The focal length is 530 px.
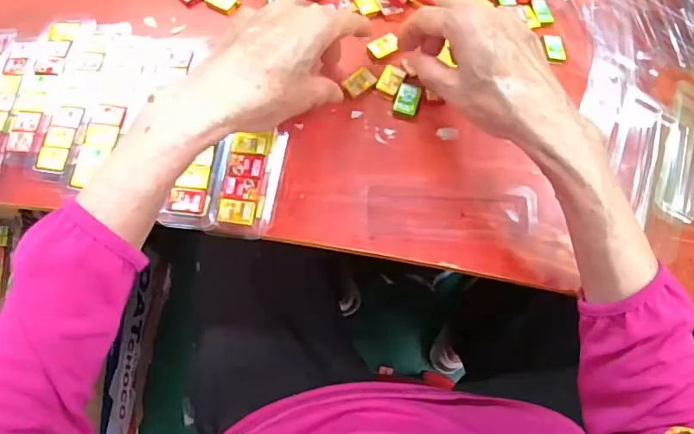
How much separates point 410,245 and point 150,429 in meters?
0.77

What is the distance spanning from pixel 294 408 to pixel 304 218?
0.18 meters

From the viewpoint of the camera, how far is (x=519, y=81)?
29.5 cm

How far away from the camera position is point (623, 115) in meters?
0.41

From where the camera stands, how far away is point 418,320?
3.400ft

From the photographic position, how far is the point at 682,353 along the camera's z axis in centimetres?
28.2

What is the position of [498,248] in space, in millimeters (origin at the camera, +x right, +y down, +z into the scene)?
(114, 22, 392)

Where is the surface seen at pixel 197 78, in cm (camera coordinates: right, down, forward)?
(-8.0, -7.7, 27.4)

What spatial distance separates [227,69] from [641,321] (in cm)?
28.3

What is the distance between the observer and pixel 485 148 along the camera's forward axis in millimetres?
409

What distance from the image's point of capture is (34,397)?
226 mm

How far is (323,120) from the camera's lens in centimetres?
39.7

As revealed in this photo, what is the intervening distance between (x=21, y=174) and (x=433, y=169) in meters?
0.33

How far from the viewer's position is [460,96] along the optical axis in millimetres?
322

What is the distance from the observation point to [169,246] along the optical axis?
962mm

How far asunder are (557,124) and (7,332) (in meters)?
0.32

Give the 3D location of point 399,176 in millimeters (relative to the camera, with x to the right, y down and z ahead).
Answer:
(39, -31, 399)
